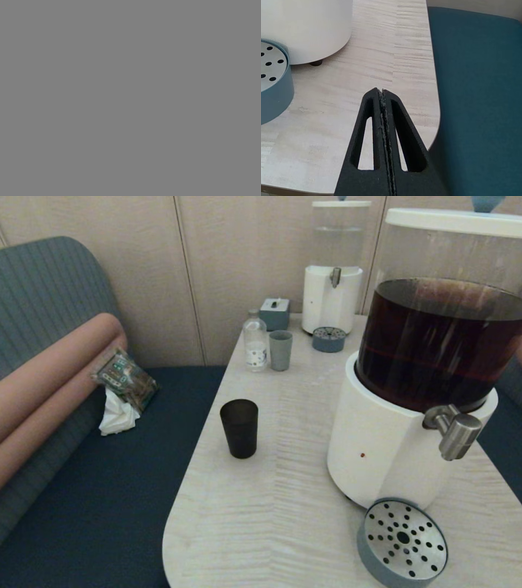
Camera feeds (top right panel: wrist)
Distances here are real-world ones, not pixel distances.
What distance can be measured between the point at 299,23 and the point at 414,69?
0.18 meters

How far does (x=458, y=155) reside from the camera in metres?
0.63

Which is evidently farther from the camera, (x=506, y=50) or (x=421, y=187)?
(x=506, y=50)

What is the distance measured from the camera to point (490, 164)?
2.037 feet

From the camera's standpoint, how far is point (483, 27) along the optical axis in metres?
1.12

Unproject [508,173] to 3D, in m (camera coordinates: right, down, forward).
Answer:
(0.279, 0.182, 0.609)

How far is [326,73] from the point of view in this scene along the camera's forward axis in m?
0.35

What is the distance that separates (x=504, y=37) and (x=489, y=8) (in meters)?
0.28

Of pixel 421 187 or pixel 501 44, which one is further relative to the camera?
pixel 501 44

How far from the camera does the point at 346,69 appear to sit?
0.36 metres

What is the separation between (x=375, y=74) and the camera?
0.37 metres

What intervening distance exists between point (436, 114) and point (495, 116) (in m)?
0.48

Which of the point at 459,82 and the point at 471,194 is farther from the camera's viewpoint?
the point at 459,82

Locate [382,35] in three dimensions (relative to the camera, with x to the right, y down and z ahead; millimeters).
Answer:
(-19, -115, 451)

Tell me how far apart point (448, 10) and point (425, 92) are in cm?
98.3

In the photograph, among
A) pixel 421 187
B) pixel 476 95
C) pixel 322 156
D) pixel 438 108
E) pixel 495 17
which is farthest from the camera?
pixel 495 17

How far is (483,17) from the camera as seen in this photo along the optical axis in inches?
47.03

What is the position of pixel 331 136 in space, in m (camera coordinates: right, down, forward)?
(-0.070, 0.046, 0.271)

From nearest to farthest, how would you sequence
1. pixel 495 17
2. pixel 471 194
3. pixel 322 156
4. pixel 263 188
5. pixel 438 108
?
pixel 263 188, pixel 322 156, pixel 438 108, pixel 471 194, pixel 495 17

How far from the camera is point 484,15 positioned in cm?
120.9

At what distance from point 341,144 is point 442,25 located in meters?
0.96

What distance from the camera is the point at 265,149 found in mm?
245

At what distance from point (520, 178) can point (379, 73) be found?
0.46 metres
